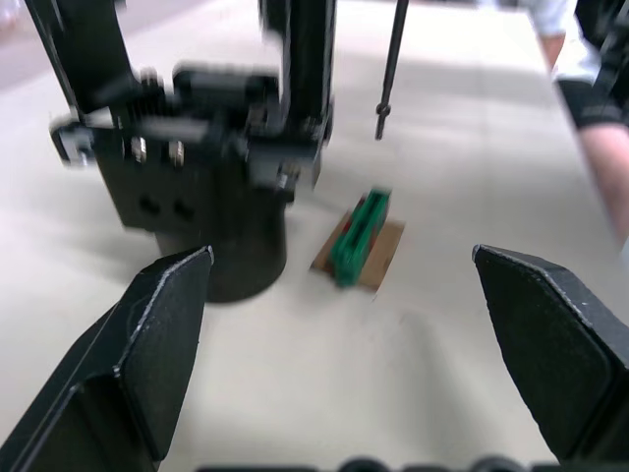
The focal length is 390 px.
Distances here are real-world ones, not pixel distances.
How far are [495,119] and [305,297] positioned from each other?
0.657 ft

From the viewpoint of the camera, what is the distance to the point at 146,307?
6.6cm

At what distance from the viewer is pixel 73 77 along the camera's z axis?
10.2 centimetres

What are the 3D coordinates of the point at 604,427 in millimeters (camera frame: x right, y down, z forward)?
(46, 31, 61)

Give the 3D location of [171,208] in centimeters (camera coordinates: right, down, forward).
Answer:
(-4.0, -0.7, 10.9)

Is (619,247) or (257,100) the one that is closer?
(257,100)

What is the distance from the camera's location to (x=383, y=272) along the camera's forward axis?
0.153 m

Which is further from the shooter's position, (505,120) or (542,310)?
(505,120)

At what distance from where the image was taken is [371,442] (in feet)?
0.350

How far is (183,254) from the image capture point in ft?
0.288

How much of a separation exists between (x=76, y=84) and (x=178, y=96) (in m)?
0.027

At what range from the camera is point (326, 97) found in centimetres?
10.3

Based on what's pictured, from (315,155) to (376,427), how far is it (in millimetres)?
78

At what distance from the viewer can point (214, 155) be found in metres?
0.096

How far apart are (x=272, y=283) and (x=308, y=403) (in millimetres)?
48

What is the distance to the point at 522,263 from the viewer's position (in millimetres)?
82

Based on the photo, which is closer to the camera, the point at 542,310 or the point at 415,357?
the point at 542,310

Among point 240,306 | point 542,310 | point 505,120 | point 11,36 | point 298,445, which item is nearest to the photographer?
point 542,310

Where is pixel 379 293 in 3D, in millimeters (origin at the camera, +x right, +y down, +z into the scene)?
(25, 22, 146)

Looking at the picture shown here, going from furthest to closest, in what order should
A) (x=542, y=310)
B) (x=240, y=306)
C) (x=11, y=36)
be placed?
1. (x=11, y=36)
2. (x=240, y=306)
3. (x=542, y=310)

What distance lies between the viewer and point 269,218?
124mm

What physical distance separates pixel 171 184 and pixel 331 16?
0.058m
